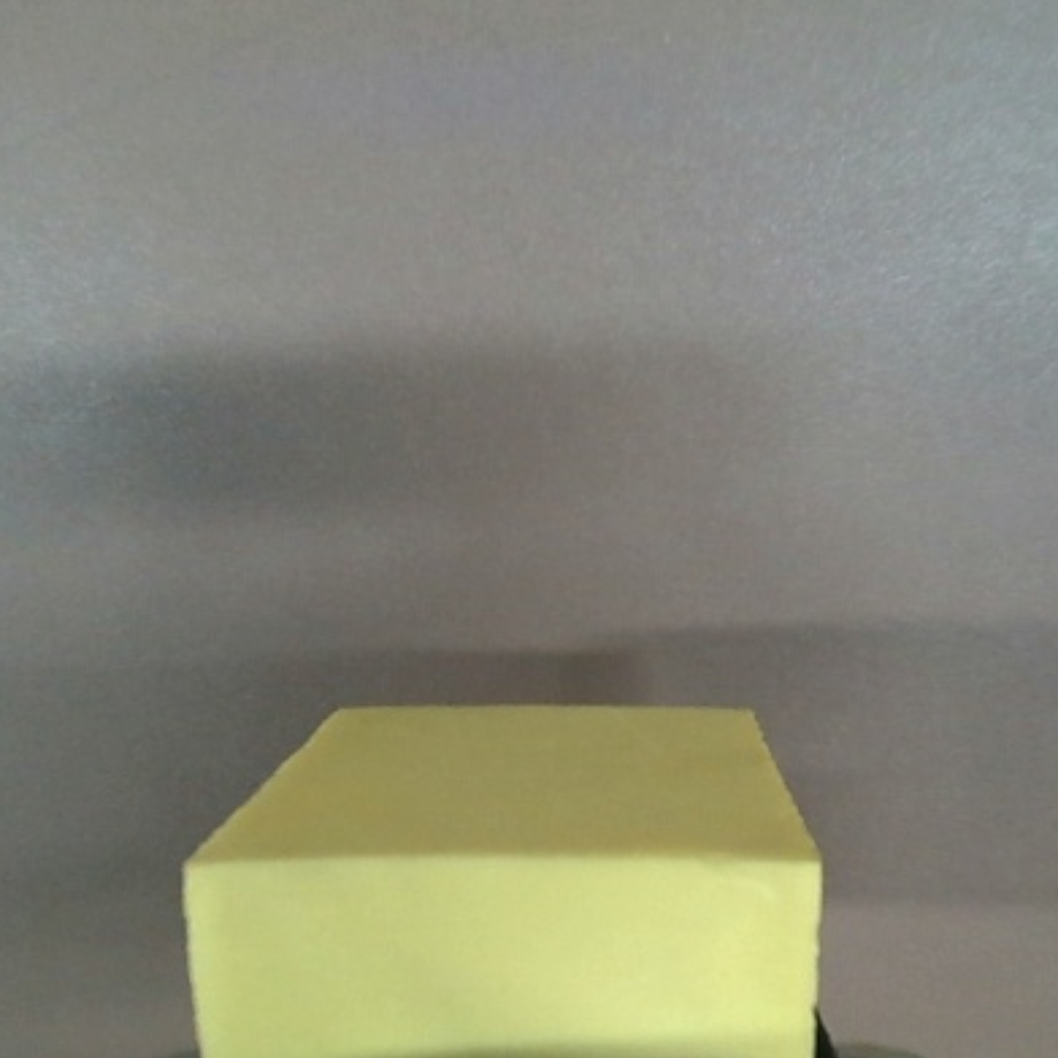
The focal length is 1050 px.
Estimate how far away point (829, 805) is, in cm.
21.6
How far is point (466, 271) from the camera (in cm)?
19.4
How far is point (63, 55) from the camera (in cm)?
18.7
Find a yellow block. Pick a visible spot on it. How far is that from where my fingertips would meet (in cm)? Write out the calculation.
Where the fingertips would meet: at (541, 975), depth ≈ 16.4 cm
Yellow block: at (504, 943), depth ≈ 10.1 cm
Ahead = object depth - fingertip depth = 10.1 - 16.4 = -6.3 cm
Right of the fingertips ≈ 0.1 cm
Down from the fingertips ≈ -2.6 cm
Total distance = √(ahead² + right² + down²) = √((-6.3)² + 0.1² + (-2.6)²) = 6.8 cm
